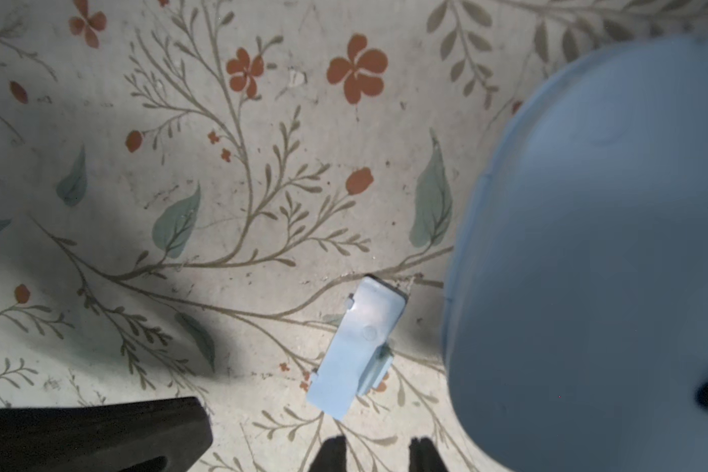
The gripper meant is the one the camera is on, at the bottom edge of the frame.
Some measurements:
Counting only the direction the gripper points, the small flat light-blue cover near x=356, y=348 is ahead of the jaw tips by 4 centimeters.
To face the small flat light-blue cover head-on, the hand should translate 1 centimeter left and 0 centimeters up.
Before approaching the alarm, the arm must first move 5 centimeters right and 6 centimeters up.
